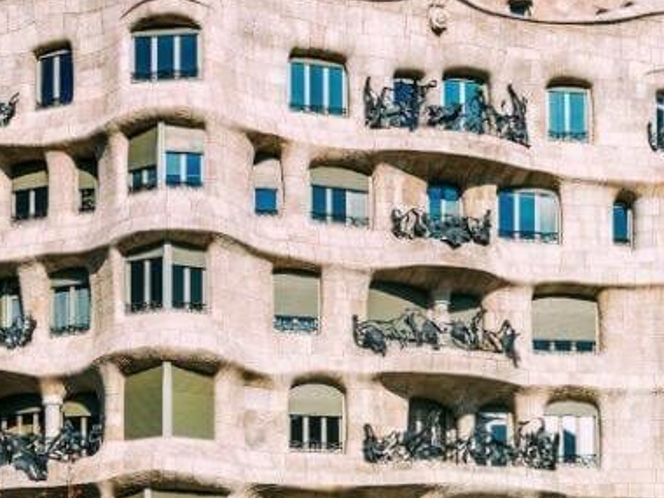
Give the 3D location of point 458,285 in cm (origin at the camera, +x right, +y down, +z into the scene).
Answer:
(335, 97, 6248)

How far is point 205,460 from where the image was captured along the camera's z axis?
188ft

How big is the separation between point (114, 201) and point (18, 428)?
660cm

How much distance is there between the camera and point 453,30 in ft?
207

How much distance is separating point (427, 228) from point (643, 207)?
6373 mm

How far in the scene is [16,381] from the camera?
60.1 m

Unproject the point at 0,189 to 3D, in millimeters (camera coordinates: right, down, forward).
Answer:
(-8510, -1536, 61386)

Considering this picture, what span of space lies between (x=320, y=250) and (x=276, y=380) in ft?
11.9

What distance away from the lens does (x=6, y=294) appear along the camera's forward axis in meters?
61.3

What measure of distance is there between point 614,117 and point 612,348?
247 inches

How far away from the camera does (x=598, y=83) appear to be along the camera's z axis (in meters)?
63.9

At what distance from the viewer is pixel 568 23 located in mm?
63677

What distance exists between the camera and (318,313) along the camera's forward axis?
199 feet

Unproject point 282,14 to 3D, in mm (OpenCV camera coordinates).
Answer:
(-1283, -6038, 60961)

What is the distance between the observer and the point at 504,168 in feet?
204

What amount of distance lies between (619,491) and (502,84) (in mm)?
11272

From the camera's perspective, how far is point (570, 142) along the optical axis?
2499 inches

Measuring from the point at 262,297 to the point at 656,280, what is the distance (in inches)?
433
